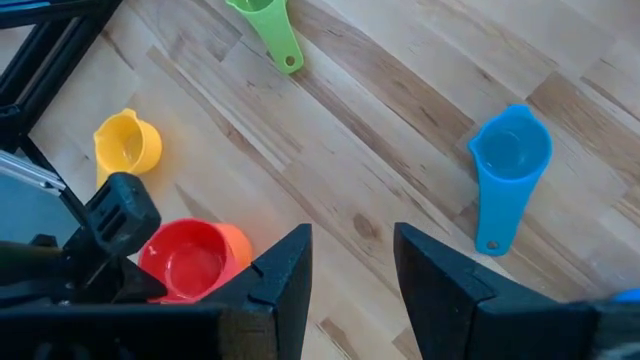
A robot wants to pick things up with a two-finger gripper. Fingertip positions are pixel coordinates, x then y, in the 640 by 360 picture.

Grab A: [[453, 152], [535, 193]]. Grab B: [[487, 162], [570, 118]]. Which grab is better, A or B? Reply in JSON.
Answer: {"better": "A", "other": "finger_hits_object"}

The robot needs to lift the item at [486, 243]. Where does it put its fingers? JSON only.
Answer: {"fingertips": [[462, 187], [551, 179]]}

